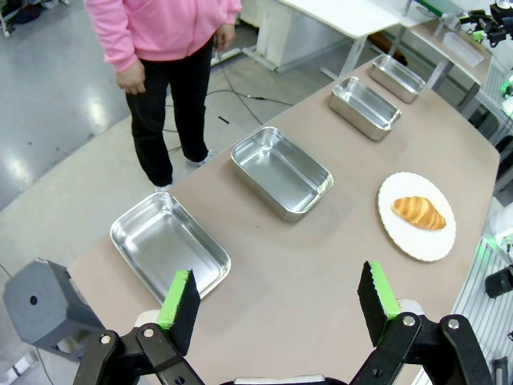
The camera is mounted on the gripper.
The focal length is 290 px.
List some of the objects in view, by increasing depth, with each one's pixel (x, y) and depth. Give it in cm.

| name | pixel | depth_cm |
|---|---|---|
| metal tray | [158, 237] | 48.8 |
| white plate | [421, 245] | 55.0 |
| croissant | [419, 212] | 55.6 |
| metal tray | [289, 180] | 59.4 |
| metal tray | [376, 117] | 74.3 |
| gray plastic stool | [42, 304] | 75.1 |
| metal tray | [394, 76] | 87.5 |
| white table | [358, 19] | 112.0 |
| clear plastic container | [463, 49] | 121.4 |

